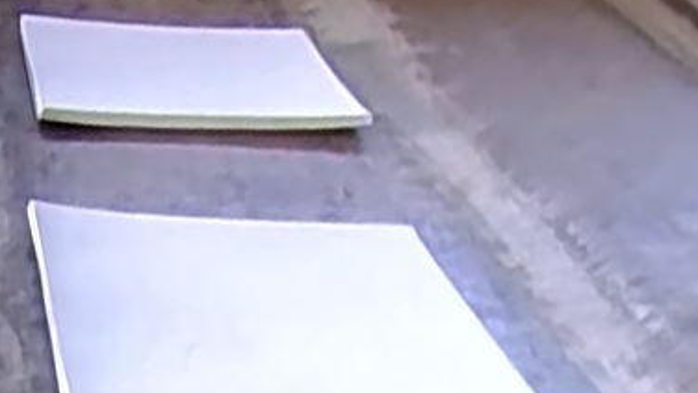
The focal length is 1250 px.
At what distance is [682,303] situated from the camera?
89.1cm

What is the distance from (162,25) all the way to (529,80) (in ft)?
1.187

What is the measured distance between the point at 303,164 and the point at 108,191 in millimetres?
171

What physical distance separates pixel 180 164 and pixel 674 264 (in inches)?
14.55

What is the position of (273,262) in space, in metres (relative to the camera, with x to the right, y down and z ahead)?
(-0.049, 0.043, 0.814)

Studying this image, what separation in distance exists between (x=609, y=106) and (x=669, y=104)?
0.240 ft

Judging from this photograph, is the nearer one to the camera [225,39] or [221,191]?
[221,191]

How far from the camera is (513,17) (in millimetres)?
1436

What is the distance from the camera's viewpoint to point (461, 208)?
3.209 feet

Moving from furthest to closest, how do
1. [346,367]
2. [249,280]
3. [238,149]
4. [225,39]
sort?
[225,39] > [238,149] > [249,280] > [346,367]

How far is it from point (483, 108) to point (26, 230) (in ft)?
1.666

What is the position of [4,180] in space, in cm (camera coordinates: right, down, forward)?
(-24.7, -1.2, 88.2)

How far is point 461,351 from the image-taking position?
74.3 centimetres

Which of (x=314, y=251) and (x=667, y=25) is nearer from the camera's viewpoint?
(x=314, y=251)

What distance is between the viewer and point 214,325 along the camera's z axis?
0.730 metres

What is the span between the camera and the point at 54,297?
0.726 metres

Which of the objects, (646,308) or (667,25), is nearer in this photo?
(646,308)

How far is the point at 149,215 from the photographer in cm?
85.0

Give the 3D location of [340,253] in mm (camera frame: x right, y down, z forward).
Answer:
(-6, 38, 840)

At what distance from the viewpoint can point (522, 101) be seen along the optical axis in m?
1.207

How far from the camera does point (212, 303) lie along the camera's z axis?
0.756 meters

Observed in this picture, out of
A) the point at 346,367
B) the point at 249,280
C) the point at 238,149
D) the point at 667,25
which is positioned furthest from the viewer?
the point at 667,25

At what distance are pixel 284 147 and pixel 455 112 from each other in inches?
8.39
